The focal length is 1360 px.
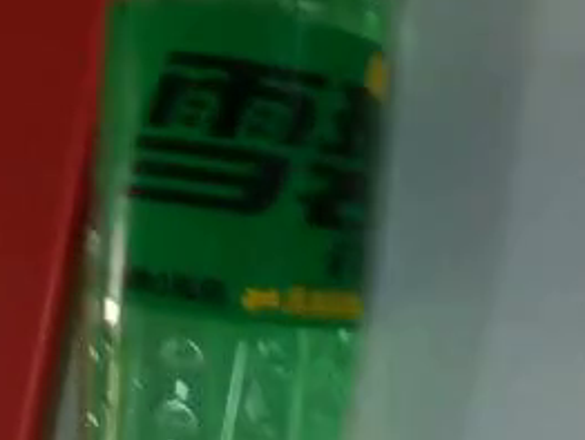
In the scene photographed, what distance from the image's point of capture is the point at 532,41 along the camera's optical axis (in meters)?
0.322

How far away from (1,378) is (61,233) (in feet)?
0.137

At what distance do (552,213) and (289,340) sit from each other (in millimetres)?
75

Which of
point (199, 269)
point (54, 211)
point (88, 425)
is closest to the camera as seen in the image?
point (199, 269)

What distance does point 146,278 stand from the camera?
0.919 ft

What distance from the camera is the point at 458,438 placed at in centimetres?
32.0

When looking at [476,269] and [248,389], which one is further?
[476,269]

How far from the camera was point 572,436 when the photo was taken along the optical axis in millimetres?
313

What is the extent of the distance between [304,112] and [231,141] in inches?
0.66

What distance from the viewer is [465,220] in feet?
1.062

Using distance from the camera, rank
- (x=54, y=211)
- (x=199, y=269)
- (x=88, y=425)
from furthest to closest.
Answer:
(x=54, y=211) > (x=88, y=425) > (x=199, y=269)

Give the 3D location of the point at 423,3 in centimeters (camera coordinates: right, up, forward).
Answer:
(3.1, 5.1, 33.0)

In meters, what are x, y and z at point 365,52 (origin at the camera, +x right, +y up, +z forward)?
(0.016, 0.036, 0.295)

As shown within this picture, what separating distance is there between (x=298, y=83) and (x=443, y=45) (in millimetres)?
59

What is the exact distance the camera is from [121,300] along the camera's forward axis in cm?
28.3

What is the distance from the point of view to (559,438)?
0.314m

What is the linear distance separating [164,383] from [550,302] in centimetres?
9.5

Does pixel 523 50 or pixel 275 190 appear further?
pixel 523 50

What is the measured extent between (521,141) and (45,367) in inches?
5.17

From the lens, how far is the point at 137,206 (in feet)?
0.926

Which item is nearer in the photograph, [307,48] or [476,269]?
[307,48]

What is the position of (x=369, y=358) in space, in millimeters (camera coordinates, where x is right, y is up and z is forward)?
(19, -34, 328)

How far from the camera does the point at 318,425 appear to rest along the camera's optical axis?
0.296 metres
